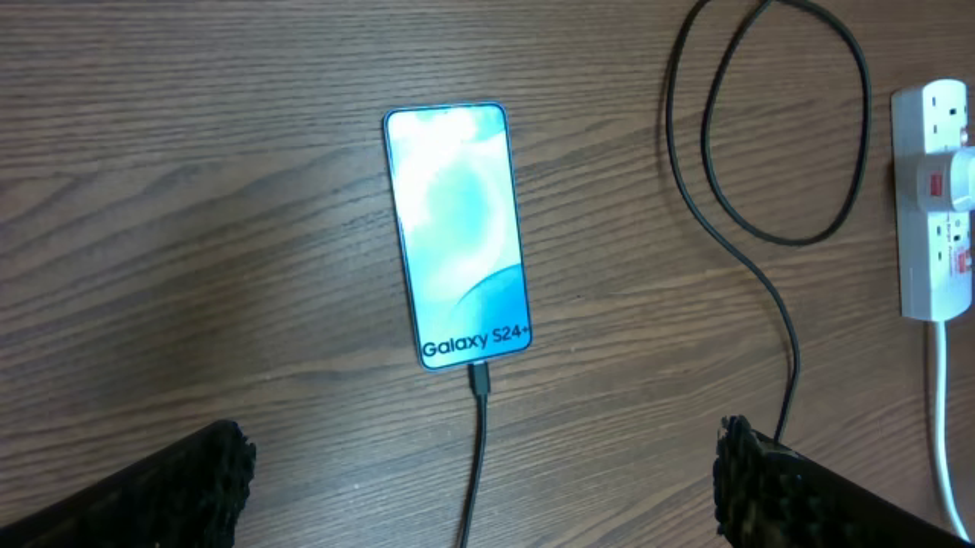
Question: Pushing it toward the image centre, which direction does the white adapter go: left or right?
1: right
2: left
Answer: 2

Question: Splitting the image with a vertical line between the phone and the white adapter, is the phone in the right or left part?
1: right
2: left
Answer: 2

